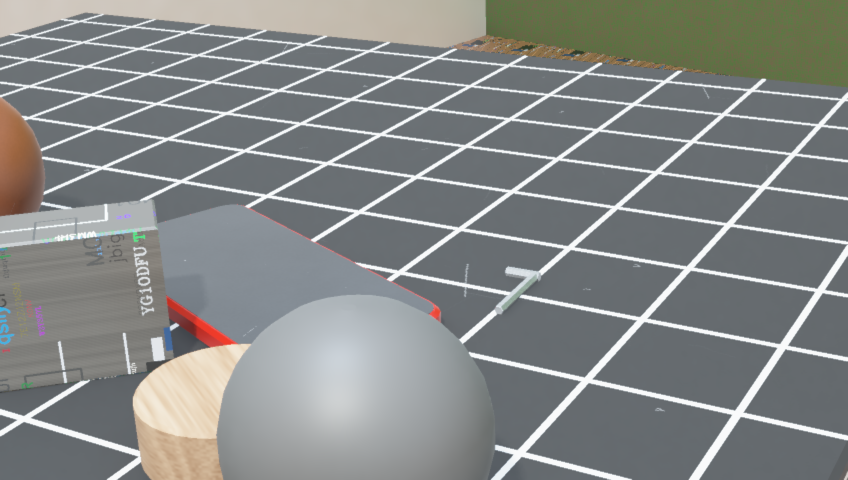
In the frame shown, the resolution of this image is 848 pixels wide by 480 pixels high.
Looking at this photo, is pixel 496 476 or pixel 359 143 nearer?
pixel 496 476

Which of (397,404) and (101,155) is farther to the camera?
(101,155)

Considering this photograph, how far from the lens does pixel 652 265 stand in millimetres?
486

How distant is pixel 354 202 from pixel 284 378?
0.27 metres

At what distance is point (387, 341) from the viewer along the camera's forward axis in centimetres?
29.4

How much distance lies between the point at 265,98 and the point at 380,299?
0.42 metres

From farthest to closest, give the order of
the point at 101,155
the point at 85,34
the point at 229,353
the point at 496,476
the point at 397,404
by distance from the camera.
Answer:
the point at 85,34 → the point at 101,155 → the point at 229,353 → the point at 496,476 → the point at 397,404

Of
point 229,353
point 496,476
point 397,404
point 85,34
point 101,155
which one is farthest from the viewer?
point 85,34

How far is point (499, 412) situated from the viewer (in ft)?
1.28

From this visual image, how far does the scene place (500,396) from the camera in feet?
1.31

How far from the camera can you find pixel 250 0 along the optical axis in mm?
3904

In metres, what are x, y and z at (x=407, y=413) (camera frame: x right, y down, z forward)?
(-0.004, 0.038, 0.286)

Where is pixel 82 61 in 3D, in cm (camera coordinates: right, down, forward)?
(-21.1, -11.0, 81.0)

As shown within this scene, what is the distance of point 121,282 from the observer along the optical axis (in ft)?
1.34

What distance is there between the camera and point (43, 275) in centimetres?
40.1

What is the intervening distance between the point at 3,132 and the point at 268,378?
0.760 ft

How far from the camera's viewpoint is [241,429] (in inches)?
11.57

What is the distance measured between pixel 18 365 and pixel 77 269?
37 mm

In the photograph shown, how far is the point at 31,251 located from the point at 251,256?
0.10 m

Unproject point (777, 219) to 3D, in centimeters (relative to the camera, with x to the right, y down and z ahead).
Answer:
(14.1, -0.8, 52.3)

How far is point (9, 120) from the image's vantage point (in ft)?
1.59

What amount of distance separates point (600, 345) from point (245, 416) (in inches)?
6.51

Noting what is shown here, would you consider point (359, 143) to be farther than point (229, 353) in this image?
Yes
